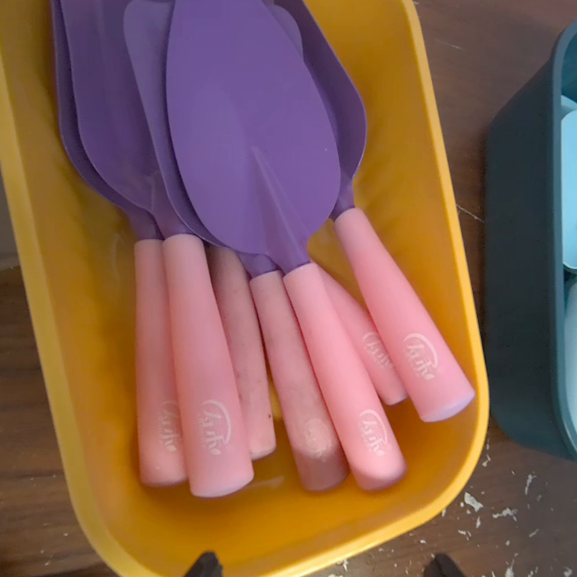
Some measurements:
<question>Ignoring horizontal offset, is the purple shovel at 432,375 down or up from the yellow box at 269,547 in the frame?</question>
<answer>Up.</answer>
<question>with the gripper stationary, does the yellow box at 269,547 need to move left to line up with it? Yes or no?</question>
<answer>No.</answer>
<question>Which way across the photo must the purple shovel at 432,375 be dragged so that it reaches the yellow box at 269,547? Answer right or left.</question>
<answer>Left.</answer>
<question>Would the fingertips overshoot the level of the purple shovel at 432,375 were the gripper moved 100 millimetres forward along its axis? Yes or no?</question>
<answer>Yes.</answer>
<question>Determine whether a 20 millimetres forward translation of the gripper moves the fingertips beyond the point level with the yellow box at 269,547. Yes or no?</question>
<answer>No.</answer>
